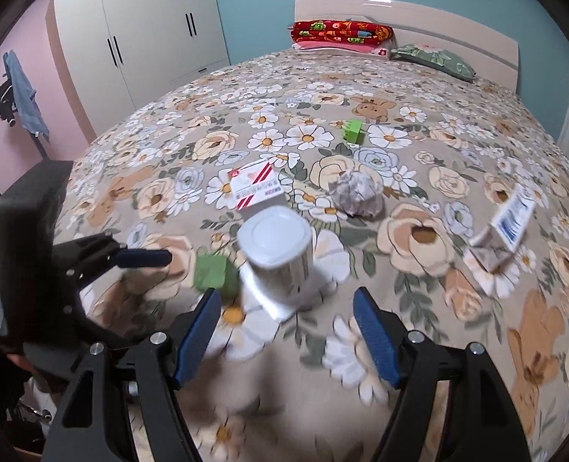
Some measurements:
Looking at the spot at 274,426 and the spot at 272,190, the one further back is the spot at 272,190.
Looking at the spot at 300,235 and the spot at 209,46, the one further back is the spot at 209,46.
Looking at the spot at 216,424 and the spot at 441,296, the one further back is the spot at 441,296.
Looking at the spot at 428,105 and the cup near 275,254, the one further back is the spot at 428,105.
